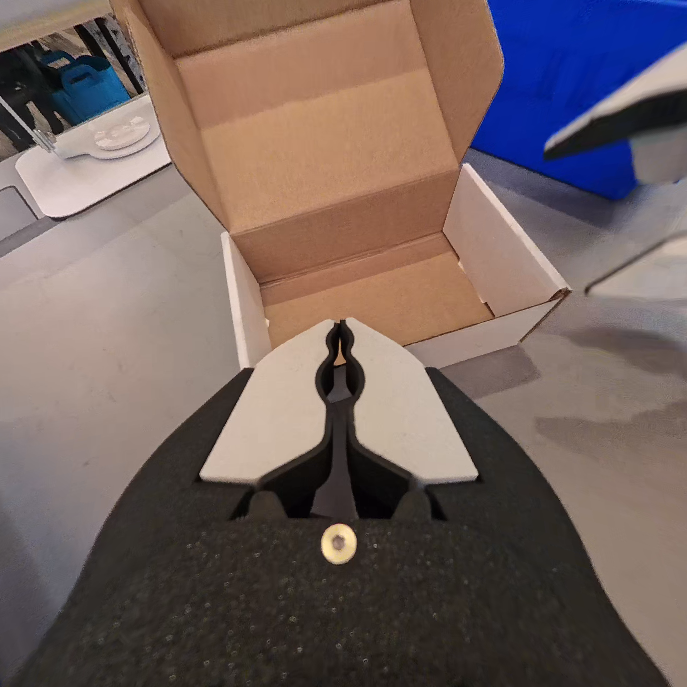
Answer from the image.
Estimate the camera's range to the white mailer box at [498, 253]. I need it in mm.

Roughly 162 mm

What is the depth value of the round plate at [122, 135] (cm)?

Roughly 32.3 cm

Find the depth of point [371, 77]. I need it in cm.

Roughly 17.1 cm

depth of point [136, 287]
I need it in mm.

Roughly 231 mm

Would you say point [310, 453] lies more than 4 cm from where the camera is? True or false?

True

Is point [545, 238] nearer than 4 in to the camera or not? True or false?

False

